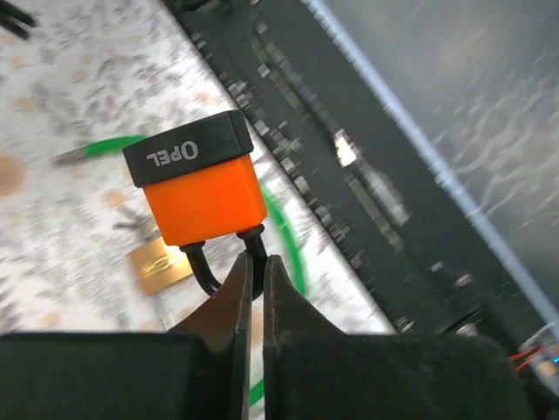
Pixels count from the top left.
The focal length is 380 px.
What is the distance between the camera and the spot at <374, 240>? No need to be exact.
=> 37 cm
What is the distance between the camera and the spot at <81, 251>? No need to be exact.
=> 36 cm
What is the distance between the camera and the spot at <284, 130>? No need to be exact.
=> 38 cm
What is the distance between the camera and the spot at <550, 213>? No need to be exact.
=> 38 cm
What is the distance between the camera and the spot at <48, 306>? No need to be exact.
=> 36 cm
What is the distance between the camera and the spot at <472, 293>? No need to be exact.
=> 37 cm
